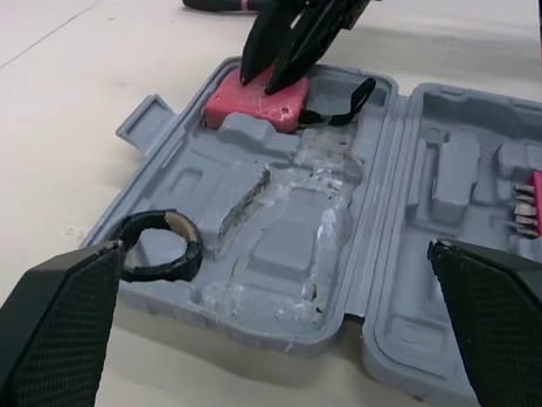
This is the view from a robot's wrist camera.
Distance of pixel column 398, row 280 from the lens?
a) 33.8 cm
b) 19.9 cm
b) 19.9 cm
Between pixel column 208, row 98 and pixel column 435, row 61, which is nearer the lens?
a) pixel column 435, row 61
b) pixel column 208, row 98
b) pixel column 208, row 98
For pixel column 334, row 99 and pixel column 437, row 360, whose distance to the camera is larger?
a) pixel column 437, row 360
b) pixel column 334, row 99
b) pixel column 334, row 99
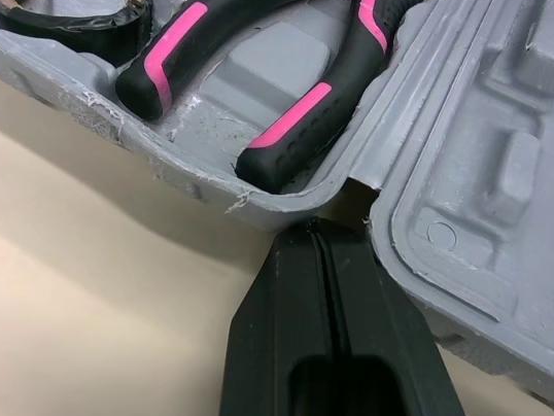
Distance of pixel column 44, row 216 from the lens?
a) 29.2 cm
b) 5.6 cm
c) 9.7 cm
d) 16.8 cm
c) 9.7 cm
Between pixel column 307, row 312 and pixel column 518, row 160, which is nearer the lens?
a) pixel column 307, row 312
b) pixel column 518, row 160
a) pixel column 307, row 312
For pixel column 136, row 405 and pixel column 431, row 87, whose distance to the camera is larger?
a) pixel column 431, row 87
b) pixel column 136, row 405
a) pixel column 431, row 87
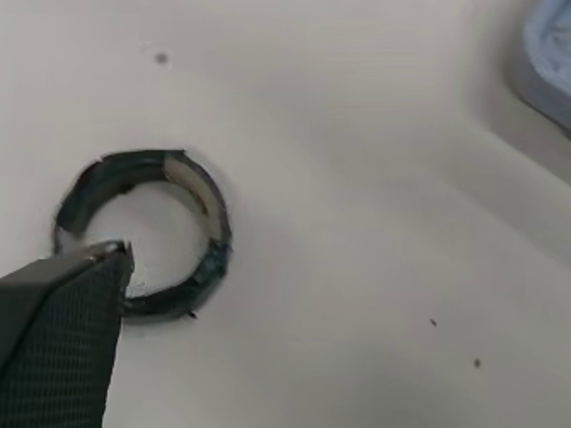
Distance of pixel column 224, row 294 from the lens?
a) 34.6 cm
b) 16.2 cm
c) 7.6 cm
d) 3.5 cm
b) 16.2 cm
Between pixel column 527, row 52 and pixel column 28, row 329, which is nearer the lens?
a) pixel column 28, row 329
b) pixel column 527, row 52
a) pixel column 28, row 329
